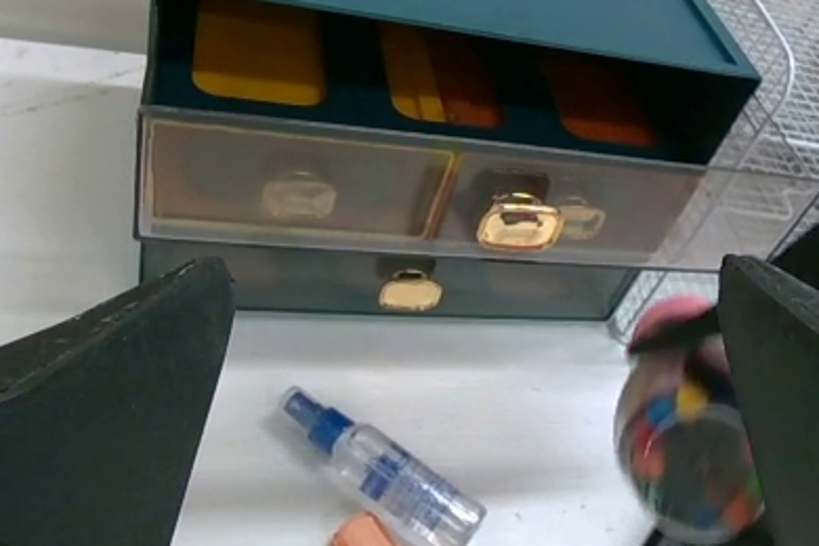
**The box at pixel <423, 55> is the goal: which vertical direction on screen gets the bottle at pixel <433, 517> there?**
up

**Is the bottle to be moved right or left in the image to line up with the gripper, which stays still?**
right

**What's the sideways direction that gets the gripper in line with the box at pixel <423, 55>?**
left

